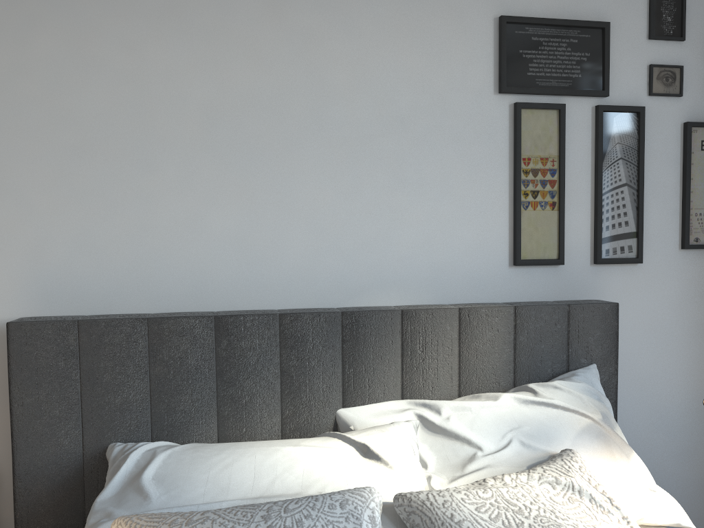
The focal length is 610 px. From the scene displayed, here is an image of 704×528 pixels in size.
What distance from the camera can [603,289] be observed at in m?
1.98

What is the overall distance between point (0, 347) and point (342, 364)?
93 cm

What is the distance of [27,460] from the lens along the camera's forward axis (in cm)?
152

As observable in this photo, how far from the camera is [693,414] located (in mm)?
2062

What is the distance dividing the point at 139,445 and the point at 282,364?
1.33ft

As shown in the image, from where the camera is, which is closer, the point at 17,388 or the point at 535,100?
the point at 17,388

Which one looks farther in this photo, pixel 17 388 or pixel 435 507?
pixel 17 388

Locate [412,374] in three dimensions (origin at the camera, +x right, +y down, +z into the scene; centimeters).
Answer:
(17, 28, 170)

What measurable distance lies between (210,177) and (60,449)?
0.81 meters

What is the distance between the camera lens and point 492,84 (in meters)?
1.87

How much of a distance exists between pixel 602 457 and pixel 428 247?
75 cm

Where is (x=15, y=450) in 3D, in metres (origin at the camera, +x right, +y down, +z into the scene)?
(-0.84, 0.44, 1.52)

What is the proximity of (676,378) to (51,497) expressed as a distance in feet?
6.31

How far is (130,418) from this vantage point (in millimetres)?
1566

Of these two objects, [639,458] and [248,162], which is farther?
[248,162]

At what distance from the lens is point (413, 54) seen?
1.82 m

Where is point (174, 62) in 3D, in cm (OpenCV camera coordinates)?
(-49, -59, 170)

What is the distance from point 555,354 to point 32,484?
4.75 feet

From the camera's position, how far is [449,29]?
184cm

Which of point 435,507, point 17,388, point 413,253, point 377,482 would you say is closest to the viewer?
point 435,507

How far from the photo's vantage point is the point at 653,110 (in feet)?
6.49

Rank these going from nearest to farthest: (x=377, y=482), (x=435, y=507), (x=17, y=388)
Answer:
(x=435, y=507) < (x=377, y=482) < (x=17, y=388)

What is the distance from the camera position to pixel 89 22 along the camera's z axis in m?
1.65
